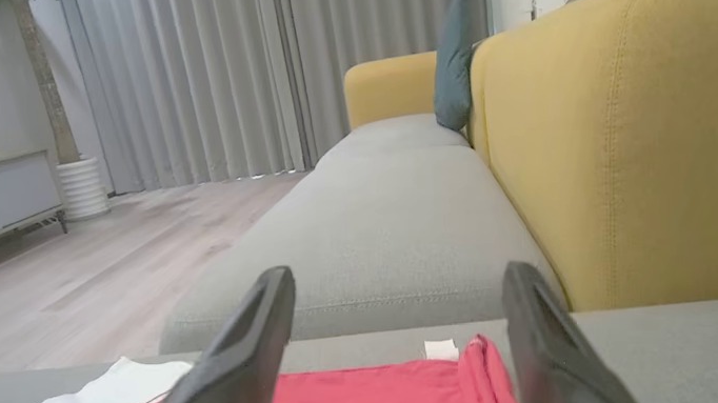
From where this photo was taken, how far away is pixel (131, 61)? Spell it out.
thirteen feet

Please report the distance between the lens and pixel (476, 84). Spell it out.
six feet

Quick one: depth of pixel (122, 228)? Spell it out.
ten feet

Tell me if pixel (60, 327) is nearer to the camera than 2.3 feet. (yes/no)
no

